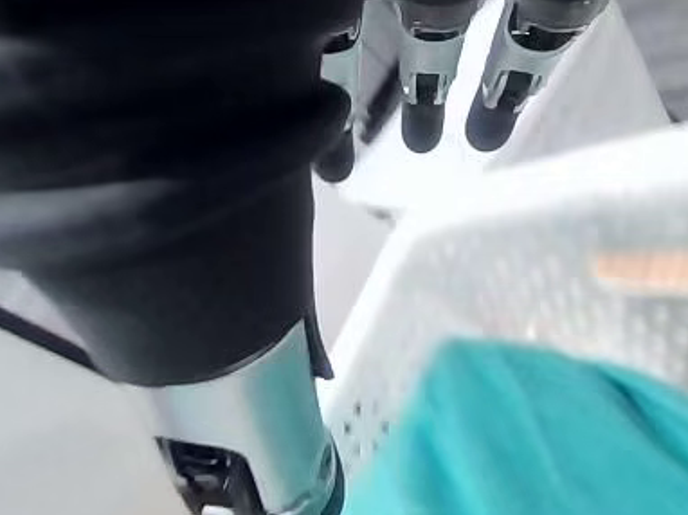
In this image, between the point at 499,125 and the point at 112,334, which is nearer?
the point at 112,334

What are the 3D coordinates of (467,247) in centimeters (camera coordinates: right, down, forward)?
(5.8, -0.5, 25.5)

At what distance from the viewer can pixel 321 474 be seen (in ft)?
0.246

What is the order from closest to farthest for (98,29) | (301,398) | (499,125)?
(98,29), (301,398), (499,125)

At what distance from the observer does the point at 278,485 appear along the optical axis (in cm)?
7.1

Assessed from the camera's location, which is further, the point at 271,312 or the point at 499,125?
the point at 499,125

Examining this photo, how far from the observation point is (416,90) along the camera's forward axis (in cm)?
15.3

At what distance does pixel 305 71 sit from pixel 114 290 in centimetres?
3.1

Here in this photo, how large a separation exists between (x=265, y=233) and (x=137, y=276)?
1.4 cm

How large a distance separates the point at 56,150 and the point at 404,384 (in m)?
0.214

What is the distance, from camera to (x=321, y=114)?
0.062 m

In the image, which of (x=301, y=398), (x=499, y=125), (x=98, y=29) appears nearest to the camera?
(x=98, y=29)

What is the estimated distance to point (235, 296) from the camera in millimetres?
61

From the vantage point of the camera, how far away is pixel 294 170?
62 mm

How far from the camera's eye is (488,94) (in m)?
0.145

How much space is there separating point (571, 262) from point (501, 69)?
112mm

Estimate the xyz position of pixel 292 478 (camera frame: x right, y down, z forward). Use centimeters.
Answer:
(-0.7, 2.9, 7.2)

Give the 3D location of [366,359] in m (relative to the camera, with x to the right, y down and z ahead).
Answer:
(0.010, 0.045, 0.239)

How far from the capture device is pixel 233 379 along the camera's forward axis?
6.3 centimetres

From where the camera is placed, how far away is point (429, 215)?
0.259 m
